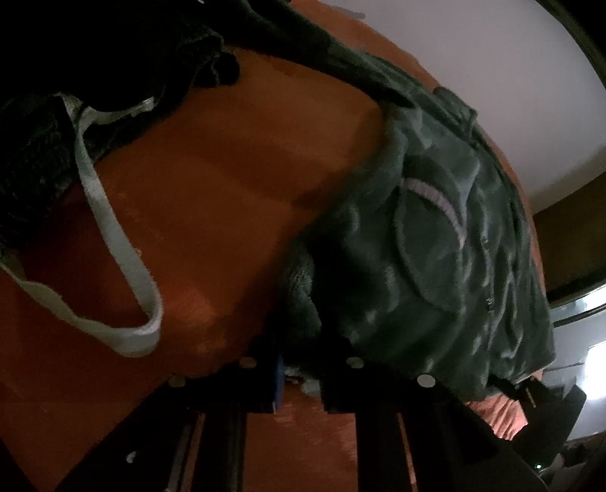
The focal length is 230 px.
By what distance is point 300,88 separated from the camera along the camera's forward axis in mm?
185

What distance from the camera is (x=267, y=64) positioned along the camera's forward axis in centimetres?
18.6

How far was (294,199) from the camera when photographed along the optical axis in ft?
0.463

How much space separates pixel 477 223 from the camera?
21.2 cm

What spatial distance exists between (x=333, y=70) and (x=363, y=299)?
257 millimetres

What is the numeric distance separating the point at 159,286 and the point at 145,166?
0.250 feet

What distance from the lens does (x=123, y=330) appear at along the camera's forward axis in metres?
0.067

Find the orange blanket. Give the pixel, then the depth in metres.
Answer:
[212, 197], 0.123 metres

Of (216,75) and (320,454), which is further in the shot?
(216,75)

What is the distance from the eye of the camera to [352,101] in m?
0.206

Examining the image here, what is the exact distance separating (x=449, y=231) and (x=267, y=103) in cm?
18.1

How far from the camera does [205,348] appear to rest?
0.320ft

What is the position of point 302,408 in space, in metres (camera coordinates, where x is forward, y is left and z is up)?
(0.105, 0.000, -0.082)

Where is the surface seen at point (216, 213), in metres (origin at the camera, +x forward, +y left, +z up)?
(0.121, 0.047, 0.022)

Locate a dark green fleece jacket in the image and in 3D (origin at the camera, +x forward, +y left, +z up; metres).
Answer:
(436,235), at (0.157, -0.102, 0.014)

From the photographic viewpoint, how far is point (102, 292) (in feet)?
0.278

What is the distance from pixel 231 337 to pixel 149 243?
6.4 centimetres

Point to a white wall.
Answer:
(492, 76)

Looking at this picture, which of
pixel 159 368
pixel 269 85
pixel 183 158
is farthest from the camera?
pixel 269 85

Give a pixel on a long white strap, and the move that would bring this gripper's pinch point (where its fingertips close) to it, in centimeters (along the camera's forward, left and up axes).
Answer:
(114, 242), offset (-3.9, 9.6, 4.1)

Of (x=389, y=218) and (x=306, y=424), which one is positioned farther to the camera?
(x=389, y=218)

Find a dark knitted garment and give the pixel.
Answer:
(34, 174)
